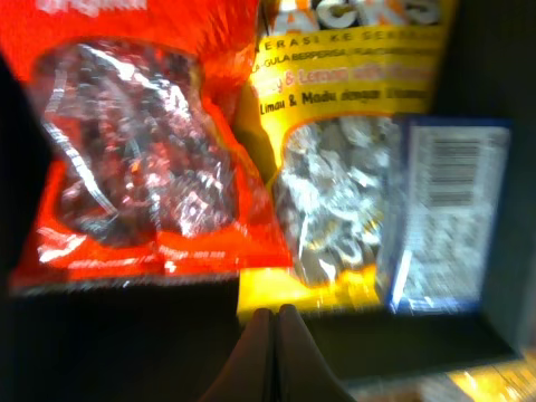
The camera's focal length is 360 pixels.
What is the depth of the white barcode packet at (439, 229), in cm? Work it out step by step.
Actual size: about 7.5 cm
Opposite edges: (429, 311), (454, 118)
Apparent size = sqrt((454 - 429)^2 + (311 - 118)^2) = 195 px
Depth = focal length * actual size / apparent size = 360 * 7.5 / 195 = 13.8 cm
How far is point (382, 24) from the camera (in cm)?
14.5
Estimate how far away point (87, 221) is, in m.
0.133
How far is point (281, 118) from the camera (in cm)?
14.6
